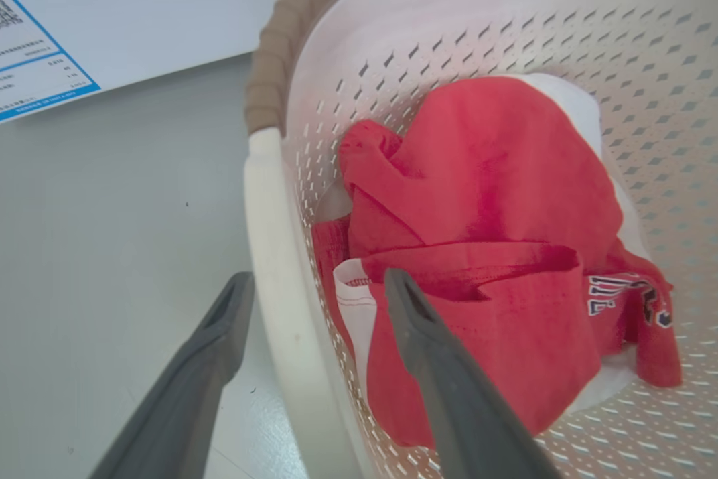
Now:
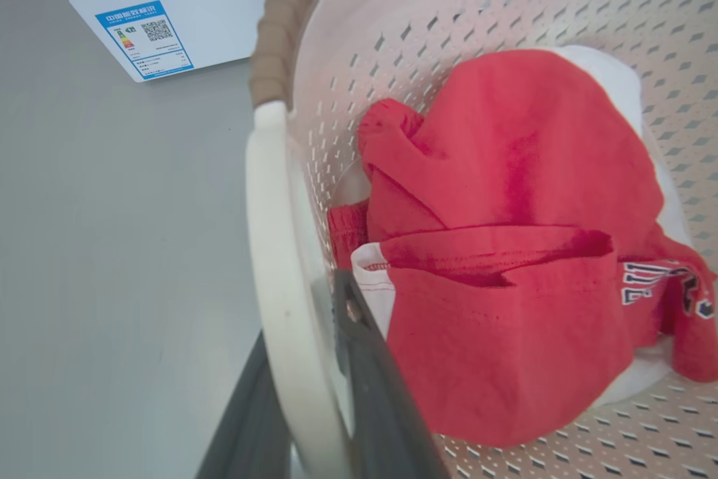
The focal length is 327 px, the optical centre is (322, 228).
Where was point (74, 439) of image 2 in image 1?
out of view
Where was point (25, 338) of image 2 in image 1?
out of view
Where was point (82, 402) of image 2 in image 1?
out of view
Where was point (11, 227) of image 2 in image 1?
out of view
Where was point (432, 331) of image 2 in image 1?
out of view
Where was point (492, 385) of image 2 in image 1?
out of view
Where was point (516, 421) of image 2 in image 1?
out of view
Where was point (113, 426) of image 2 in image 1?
out of view
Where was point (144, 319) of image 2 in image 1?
out of view
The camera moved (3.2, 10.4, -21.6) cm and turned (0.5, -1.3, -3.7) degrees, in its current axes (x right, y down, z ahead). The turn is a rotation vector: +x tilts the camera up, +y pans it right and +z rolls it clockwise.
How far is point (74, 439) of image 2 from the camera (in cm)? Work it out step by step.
In image 1: out of view, so can't triangulate
Estimated depth ≈ 37.8 cm
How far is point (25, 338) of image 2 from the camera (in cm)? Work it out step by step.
In image 1: out of view, so can't triangulate
Estimated depth ≈ 41.0 cm
